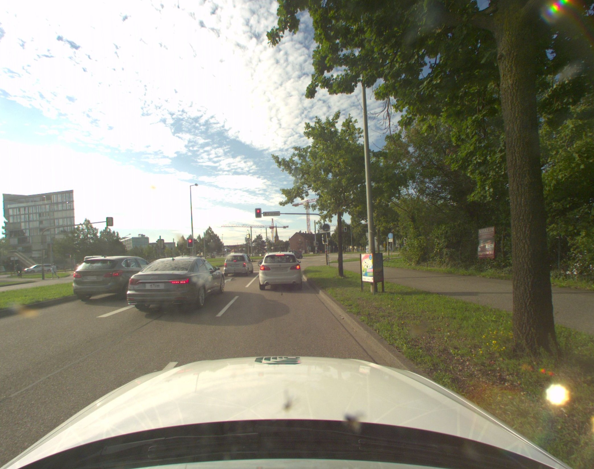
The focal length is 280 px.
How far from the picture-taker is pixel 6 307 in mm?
7016

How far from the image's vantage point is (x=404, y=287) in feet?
30.6

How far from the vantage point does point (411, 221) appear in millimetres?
16626

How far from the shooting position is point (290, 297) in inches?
362

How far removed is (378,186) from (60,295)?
13.8m

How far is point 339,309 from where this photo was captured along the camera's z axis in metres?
6.88

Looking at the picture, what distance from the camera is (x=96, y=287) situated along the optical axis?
8759 mm

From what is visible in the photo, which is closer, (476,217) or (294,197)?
(476,217)

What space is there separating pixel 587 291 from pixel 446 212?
23.6 feet

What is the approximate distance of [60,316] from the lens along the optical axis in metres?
6.71

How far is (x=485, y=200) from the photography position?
13434 millimetres

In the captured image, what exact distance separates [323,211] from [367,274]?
7.14 m

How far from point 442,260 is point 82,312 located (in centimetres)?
1482

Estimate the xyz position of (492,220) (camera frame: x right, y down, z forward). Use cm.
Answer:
(766, -52, 1172)

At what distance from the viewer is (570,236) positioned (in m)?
8.22

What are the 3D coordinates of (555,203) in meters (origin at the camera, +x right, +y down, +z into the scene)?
(7.64, -0.89, 9.00)

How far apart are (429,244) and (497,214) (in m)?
3.89

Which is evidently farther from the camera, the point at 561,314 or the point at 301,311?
the point at 301,311

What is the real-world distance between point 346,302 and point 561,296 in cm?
467

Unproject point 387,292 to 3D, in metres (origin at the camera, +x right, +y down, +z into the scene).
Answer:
(2.71, 1.76, 8.54)

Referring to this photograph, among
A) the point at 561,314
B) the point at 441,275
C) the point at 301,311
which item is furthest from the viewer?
the point at 441,275

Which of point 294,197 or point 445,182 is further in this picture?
point 294,197

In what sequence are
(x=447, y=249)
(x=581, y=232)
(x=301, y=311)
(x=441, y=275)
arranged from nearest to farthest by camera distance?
1. (x=301, y=311)
2. (x=581, y=232)
3. (x=441, y=275)
4. (x=447, y=249)
